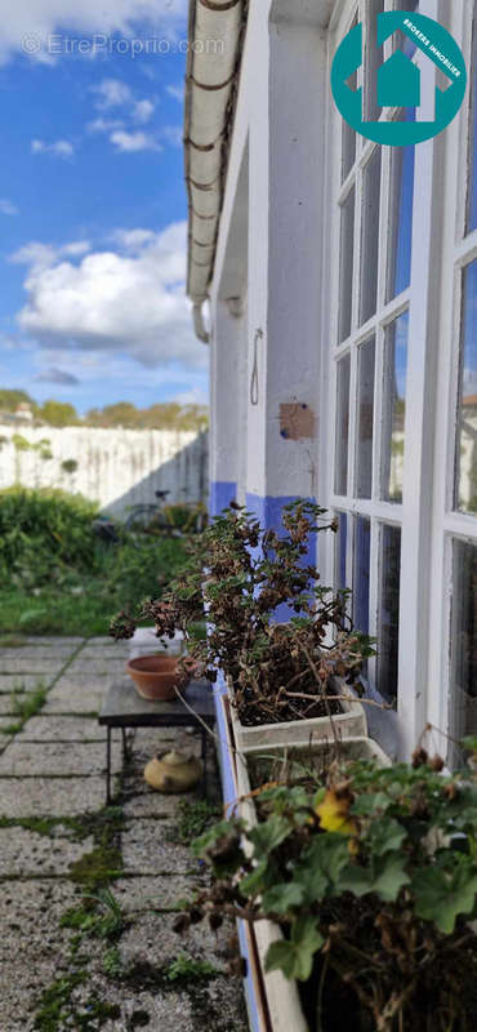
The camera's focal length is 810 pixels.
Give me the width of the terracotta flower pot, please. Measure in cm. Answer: 19 centimeters
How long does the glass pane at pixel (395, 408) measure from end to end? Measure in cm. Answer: Best guess, 30 centimeters.
